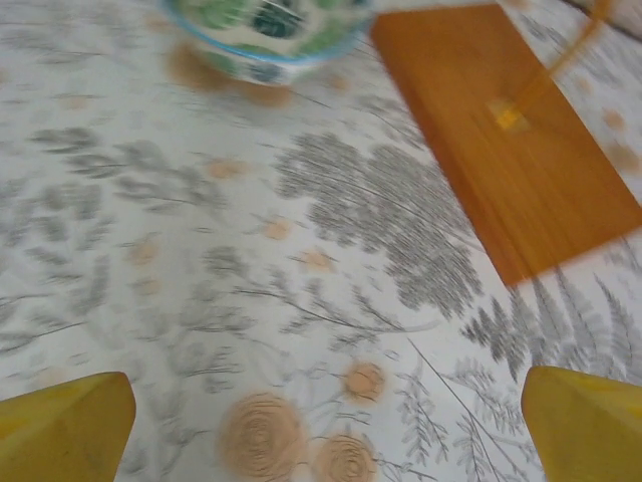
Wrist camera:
how far away is the spot at 29,294 from the camera in this shot
Answer: 17.7 cm.
Tell me how far into the scene the spot at 184,121 sits, measured from the camera.
Answer: 23.0 cm.
How far does the spot at 627,298 sit from the spot at 184,121?
Answer: 30.3 cm.
Quick check: how far is the spot at 412,196 from the spot at 29,294?
Answer: 20.9 cm.
Does the spot at 412,196 sit beyond the 10 cm mark from the camera? Yes or no?
Answer: Yes.
